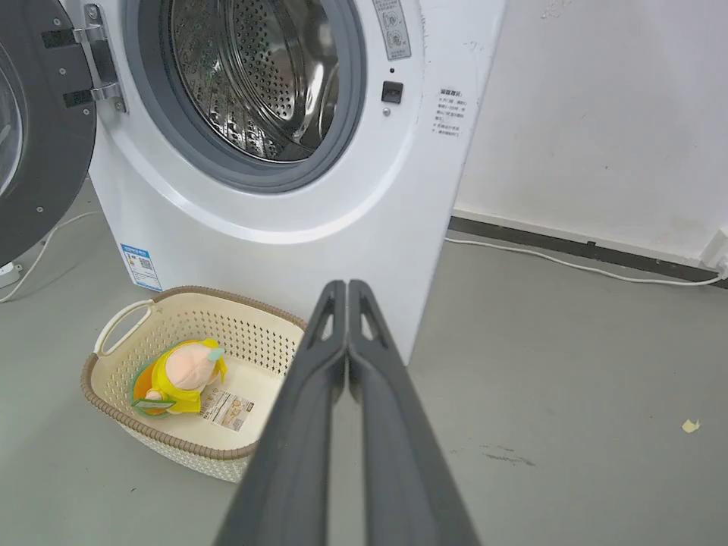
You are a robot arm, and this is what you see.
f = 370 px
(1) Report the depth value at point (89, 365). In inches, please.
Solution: That's 19.0in.
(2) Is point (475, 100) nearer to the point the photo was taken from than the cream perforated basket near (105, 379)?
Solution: yes
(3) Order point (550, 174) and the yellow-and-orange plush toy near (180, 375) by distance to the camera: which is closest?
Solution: It's the yellow-and-orange plush toy near (180, 375).
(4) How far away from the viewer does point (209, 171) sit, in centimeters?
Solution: That's 56.1cm.
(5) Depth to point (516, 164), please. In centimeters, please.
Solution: I'd say 95.6cm.
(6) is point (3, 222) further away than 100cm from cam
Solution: no
